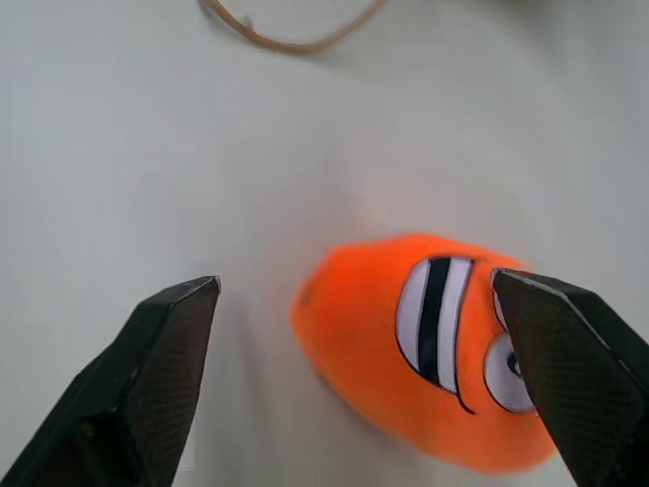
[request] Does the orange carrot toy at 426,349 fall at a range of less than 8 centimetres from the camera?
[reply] no
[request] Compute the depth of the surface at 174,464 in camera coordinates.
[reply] ~7.3 centimetres
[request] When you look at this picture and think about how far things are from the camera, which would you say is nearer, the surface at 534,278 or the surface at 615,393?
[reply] the surface at 615,393
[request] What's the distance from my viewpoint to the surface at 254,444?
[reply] ~12.5 centimetres
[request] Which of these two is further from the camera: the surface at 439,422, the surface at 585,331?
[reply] the surface at 439,422
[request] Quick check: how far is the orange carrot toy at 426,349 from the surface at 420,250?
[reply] ~2.9 centimetres
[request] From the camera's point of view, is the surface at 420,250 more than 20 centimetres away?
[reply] no
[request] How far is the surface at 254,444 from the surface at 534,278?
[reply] ~9.6 centimetres
